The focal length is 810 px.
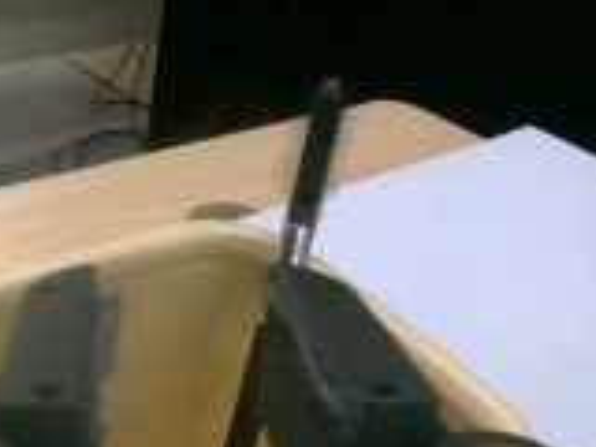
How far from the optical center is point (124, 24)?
1.76 m

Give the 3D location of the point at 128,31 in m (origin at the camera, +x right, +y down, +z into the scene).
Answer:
(-0.375, -0.424, 1.780)

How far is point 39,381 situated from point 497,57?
114.7 centimetres

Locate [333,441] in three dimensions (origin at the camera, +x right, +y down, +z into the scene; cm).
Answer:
(0.3, 2.1, 8.1)

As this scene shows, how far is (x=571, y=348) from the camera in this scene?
36.6cm

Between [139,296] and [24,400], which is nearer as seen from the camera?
[24,400]

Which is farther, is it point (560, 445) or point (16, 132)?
point (16, 132)

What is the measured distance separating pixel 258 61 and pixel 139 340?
1340 mm

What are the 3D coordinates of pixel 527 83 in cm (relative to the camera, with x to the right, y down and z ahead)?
(27.9, -17.5, 113.8)

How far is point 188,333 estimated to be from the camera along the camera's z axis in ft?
0.56

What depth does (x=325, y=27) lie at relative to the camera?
1.39 metres

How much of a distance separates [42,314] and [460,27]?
3.824 feet

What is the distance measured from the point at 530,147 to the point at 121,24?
4.477 ft

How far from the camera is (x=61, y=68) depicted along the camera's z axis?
1881 millimetres

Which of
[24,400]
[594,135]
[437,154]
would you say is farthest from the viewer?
[594,135]

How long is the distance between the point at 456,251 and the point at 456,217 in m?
0.04

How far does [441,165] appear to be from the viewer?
497 millimetres

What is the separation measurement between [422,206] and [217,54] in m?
1.00

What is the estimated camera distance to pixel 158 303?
16.1 centimetres

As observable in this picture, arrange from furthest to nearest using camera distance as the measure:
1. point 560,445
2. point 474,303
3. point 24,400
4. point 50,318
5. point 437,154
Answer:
point 437,154 > point 474,303 > point 560,445 > point 50,318 > point 24,400

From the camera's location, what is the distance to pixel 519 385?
0.33 meters

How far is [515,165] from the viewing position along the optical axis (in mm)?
521

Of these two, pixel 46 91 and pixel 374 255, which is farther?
pixel 46 91
